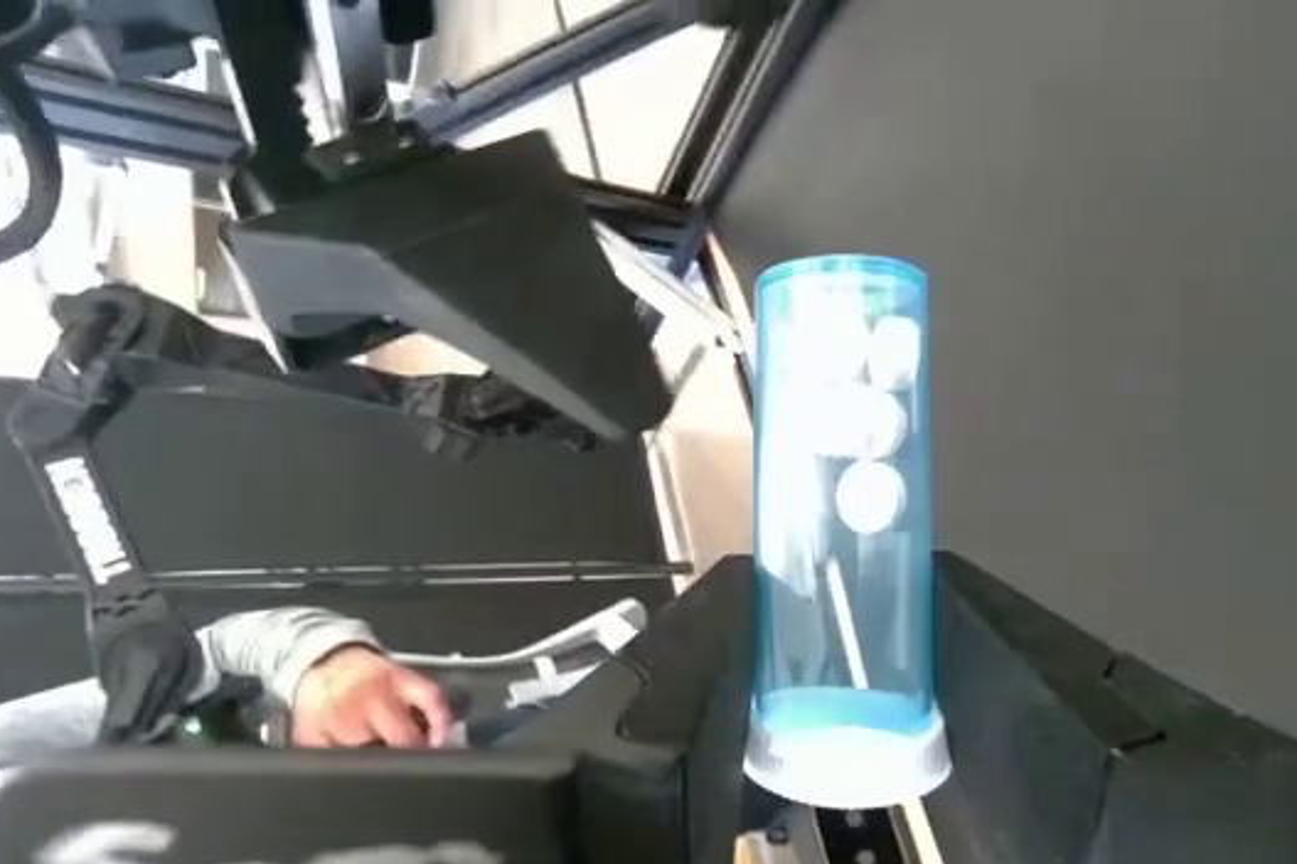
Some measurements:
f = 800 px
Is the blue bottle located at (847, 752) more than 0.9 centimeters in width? yep
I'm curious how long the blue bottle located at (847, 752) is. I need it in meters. 0.07 meters
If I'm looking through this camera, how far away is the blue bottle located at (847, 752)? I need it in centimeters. 9 centimeters
